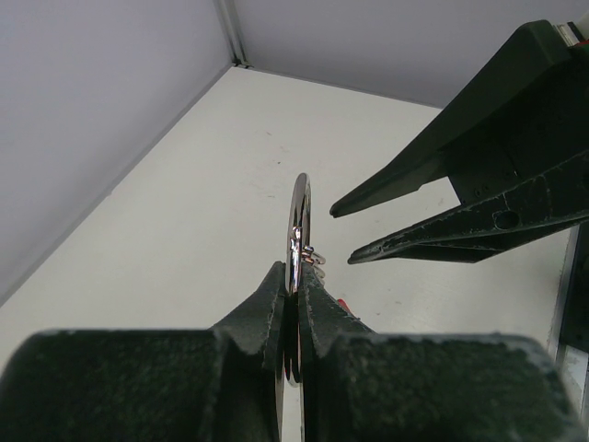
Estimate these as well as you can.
Input: Answer this for the image: pixel [157, 22] closer to the camera than pixel [3, 239]? Yes or no?
Output: no
Input: Would you say pixel [471, 39] or pixel [354, 279] is farther from the camera?
Output: pixel [471, 39]
Input: Distance from pixel [157, 22] to pixel [3, 239]?
Output: 45.8 cm
Input: Depth estimate for pixel [264, 187], please.
Output: 60.5 cm
